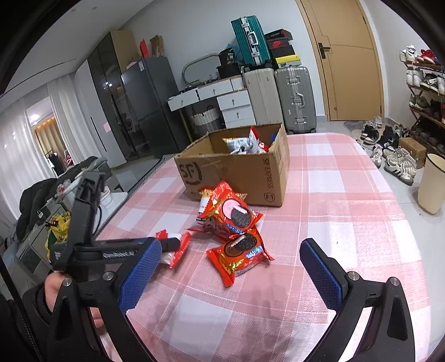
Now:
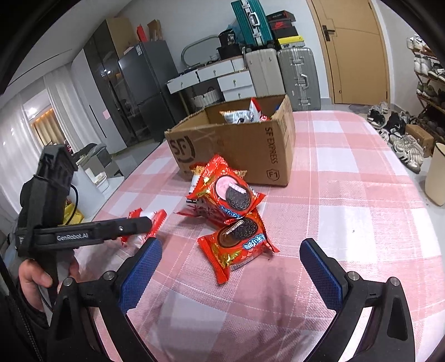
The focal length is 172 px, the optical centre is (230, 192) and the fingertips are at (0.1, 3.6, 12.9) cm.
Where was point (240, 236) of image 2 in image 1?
[243, 248]
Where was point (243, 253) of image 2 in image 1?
[245, 261]
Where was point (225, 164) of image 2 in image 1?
[230, 189]
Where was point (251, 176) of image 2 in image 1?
[251, 198]
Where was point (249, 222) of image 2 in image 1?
[250, 237]
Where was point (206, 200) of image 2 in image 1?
[215, 219]
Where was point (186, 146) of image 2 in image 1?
[194, 170]
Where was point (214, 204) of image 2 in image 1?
[221, 222]
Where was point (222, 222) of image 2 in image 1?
[227, 237]
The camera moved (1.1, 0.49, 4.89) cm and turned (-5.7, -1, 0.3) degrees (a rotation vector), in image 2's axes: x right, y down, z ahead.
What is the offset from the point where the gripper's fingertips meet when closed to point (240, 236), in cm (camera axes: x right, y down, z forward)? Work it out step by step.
Same point in image 1: (243, 248)
Lens distortion: small
Corrected for the turn = (243, 248) rotated by (5.7, 1, -0.3) degrees = (246, 230)
Disparity in x = 246 − 240 = 6 px, too small to triangulate
Depth by eye ≈ 19.2 cm
Right of the camera = (x − centre x) × depth / focal length = (240 − 230) × 19.2 / 172 = 1.1 cm
Down from the camera = (y − centre y) × depth / focal length = (236 − 192) × 19.2 / 172 = 4.9 cm
From the fingertips = (right, down, depth) − fingertips = (1.1, 4.9, 19.2) − (0.1, 3.6, 12.9) = (1.0, 1.3, 6.3) cm
Between the fingers? no
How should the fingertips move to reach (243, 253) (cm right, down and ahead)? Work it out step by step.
Same point in image 1: (245, 261)
Lens distortion: too large to triangulate
Depth by eye ≈ 17.9 cm
Right of the camera ≈ 1.4 cm
Down from the camera ≈ 6.7 cm
From the fingertips = (right, down, depth) − fingertips = (1.4, 6.7, 17.9) − (0.1, 3.6, 12.9) = (1.3, 3.1, 5.0) cm
Between the fingers? no
